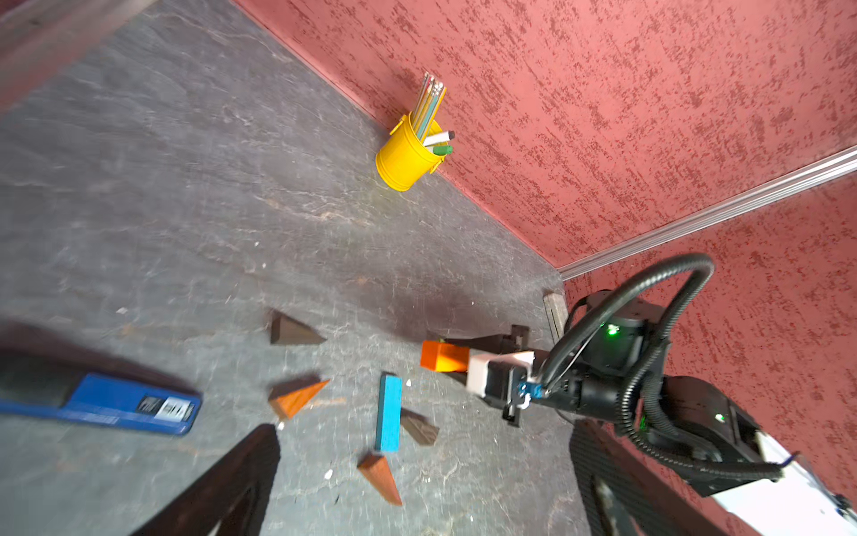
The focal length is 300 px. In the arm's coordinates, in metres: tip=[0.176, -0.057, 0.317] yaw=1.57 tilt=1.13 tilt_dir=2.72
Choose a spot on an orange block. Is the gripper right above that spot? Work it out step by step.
Orange block: at (442, 357)
Spot straight below the gripper: (222, 443)
Error right in the image ≈ 0.181 m
Error up in the image ≈ 0.083 m
Image right, in the arm's axes = (cos(yaw), sin(yaw)) = (cos(1.57), sin(1.57)) = (0.001, 1.000)
Image up, in the arm's axes = (-sin(yaw), cos(yaw)) = (-1.000, 0.001)
Move = error right × image right + error up × image up = 0.181 × (0.001, 1.000) + 0.083 × (-1.000, 0.001) = (-0.083, 0.181) m
New position = tip + move = (0.176, -0.057) + (-0.083, 0.181) = (0.093, 0.124) m
Distance to move = √((-0.083)² + 0.181²) = 0.199 m
Lined up (within 0.02 m)? 0.199 ≥ 0.02, so no
